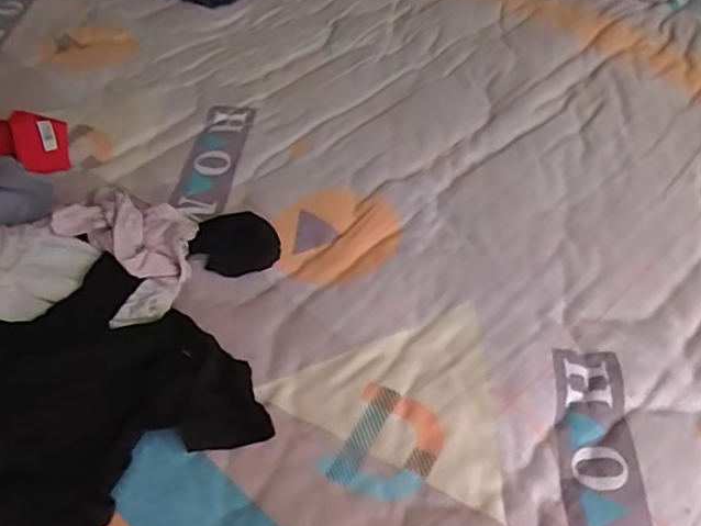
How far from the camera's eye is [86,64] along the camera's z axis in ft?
3.608

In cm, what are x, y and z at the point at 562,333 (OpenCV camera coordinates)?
(22.3, 7.7, 72.2)

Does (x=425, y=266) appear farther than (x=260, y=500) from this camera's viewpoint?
Yes

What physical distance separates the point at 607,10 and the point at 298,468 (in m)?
0.955

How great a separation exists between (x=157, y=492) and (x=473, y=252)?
451mm

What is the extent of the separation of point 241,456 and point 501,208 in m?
0.446

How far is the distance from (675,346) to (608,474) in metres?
0.180

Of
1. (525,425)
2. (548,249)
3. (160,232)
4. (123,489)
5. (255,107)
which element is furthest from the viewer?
(255,107)

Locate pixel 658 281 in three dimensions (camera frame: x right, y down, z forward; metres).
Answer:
(0.344, 0.024, 0.781)

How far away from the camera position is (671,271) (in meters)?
0.794

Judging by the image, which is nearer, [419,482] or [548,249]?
[419,482]

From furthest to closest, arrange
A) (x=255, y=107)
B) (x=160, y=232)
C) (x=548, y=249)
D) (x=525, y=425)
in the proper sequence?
1. (x=255, y=107)
2. (x=548, y=249)
3. (x=160, y=232)
4. (x=525, y=425)

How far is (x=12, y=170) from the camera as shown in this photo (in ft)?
2.505

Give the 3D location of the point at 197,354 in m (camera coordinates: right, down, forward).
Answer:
(-0.157, 0.093, 0.641)

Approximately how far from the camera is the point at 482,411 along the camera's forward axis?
64.6 cm

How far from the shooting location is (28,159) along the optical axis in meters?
0.872

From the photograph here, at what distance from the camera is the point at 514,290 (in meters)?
0.748

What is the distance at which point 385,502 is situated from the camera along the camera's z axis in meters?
0.578

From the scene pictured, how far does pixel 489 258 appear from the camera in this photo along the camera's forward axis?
0.783 metres

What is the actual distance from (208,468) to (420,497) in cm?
19.7

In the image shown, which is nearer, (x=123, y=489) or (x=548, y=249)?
(x=123, y=489)

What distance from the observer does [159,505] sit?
1.809 ft

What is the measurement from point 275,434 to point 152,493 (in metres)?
0.126
